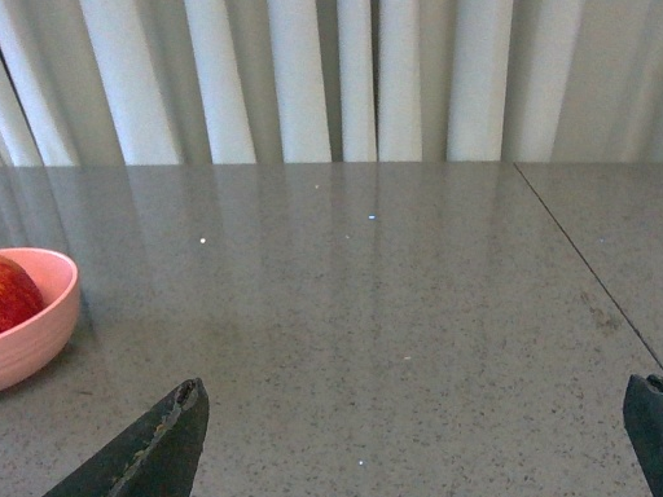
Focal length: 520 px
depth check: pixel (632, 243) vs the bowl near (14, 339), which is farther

Pixel (632, 243).

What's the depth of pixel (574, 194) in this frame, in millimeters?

600 millimeters.

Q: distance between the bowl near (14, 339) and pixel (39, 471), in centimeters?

7.4 centimeters.

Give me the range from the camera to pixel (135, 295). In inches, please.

17.1 inches.

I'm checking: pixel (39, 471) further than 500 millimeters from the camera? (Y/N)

N.

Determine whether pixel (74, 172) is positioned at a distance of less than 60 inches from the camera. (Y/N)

Y.

